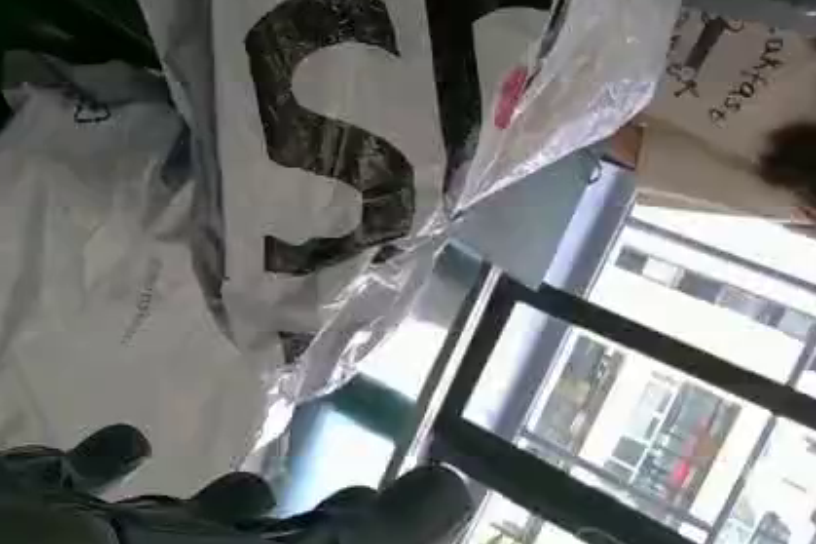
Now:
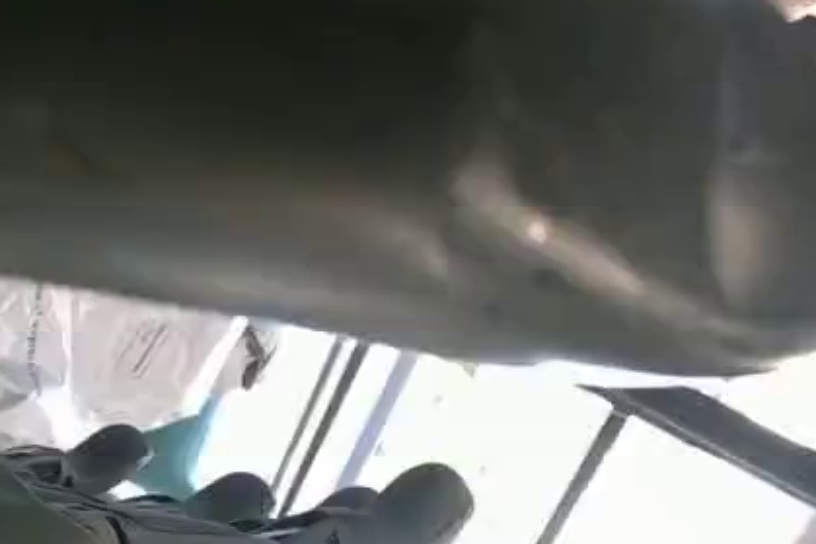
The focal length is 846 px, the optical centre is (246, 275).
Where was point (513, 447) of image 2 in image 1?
out of view
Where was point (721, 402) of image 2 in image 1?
out of view
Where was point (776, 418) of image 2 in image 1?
out of view
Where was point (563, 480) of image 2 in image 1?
out of view
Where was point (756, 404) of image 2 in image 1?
out of view
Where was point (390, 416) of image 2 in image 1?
out of view
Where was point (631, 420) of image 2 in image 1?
out of view
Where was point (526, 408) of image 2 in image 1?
out of view
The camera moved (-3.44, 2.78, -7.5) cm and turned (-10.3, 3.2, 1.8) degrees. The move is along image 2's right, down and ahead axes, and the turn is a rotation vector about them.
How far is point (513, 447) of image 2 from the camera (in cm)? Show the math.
In image 1: out of view, so can't triangulate
Depth by eye ≈ 308.7 cm
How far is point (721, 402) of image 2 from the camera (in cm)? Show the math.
In image 1: out of view, so can't triangulate
Depth by eye ≈ 269.6 cm
